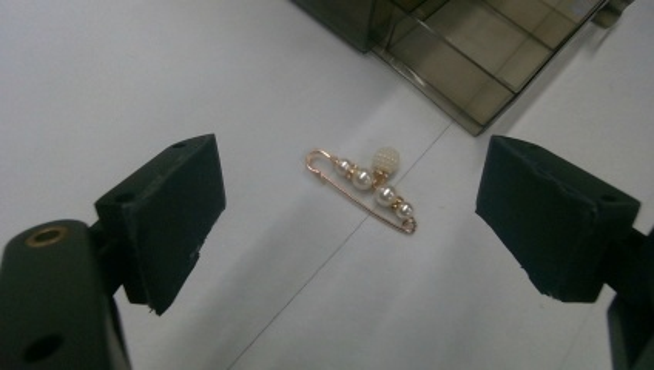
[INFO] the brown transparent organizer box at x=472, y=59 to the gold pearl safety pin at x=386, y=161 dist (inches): 3.4
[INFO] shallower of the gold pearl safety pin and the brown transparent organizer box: gold pearl safety pin
